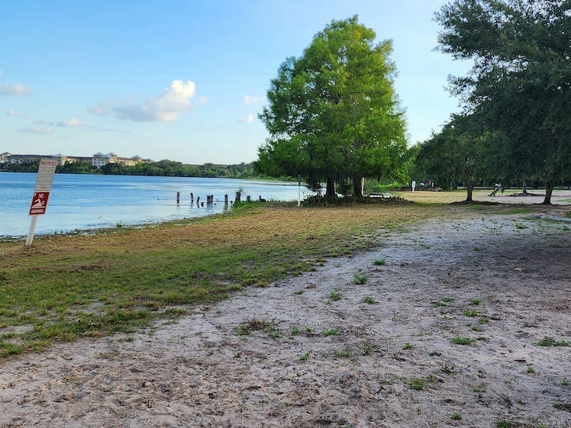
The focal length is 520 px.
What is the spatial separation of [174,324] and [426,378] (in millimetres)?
3343

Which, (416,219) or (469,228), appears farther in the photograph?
(416,219)

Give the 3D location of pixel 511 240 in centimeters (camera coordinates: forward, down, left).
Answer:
(1415, 77, -646)

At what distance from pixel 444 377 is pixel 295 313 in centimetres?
282

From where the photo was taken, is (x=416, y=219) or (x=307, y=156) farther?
(x=307, y=156)

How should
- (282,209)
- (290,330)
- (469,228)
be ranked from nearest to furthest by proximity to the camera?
1. (290,330)
2. (469,228)
3. (282,209)

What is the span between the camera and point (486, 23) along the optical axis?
13.0 m

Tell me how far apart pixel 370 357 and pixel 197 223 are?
19.1 meters

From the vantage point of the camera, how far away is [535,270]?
9679 millimetres

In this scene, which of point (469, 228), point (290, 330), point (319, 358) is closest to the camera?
point (319, 358)

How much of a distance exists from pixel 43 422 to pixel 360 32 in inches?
1449

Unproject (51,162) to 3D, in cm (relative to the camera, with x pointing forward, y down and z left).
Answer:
(1513, -140, 633)

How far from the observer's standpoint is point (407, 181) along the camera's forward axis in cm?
4330

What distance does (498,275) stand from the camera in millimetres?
9325

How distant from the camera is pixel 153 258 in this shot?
12209 mm

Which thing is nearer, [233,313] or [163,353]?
[163,353]

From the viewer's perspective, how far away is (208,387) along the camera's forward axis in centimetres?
451

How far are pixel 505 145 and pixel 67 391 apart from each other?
1122 cm

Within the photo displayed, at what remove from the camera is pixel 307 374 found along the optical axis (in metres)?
4.74

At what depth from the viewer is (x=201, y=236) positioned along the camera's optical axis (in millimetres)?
16967

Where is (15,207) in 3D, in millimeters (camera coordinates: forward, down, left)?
(42118, -522, 20169)

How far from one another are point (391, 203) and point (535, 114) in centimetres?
2595

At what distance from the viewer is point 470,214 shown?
24.8m
